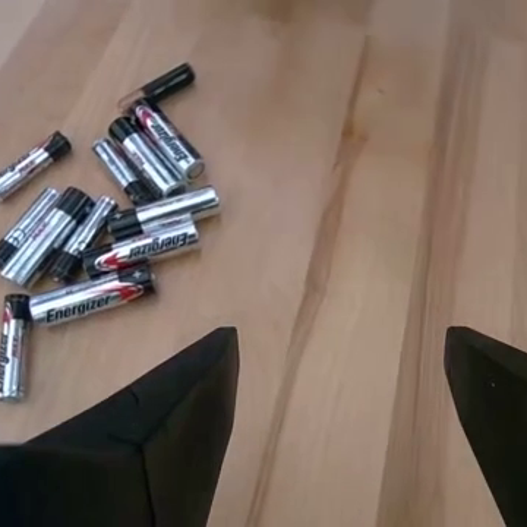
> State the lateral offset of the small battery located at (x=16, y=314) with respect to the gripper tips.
0.127 m left.
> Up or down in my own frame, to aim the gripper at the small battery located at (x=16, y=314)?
Down.
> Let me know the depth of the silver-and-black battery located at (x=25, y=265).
Approximately 0.200 m.
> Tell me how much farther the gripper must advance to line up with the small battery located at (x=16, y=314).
Approximately 0.080 m.
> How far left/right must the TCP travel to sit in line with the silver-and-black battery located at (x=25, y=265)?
0.127 m left.
